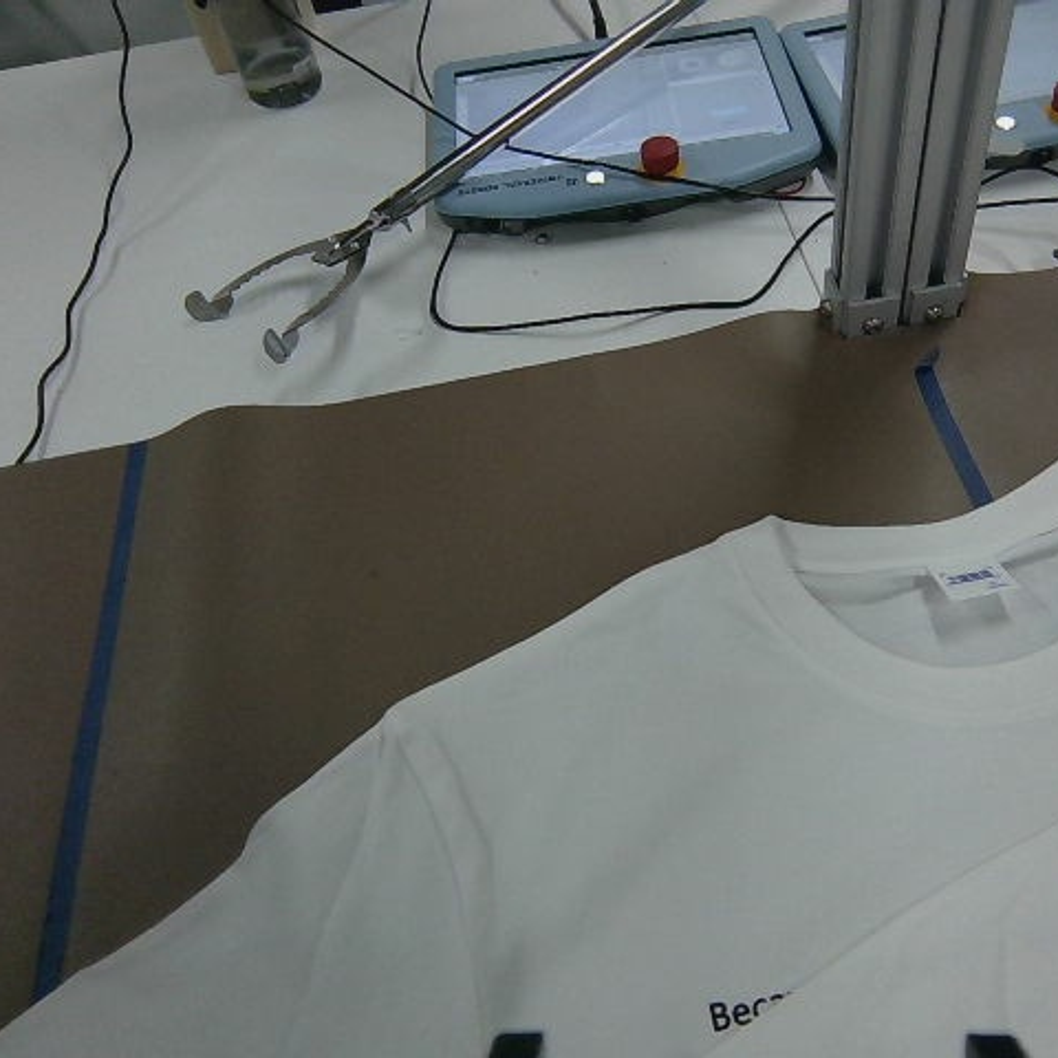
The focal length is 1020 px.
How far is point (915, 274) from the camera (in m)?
0.504
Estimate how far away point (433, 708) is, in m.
0.416
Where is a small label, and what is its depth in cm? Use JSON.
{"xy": [964, 583], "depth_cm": 42.6}
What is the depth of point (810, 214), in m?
0.771
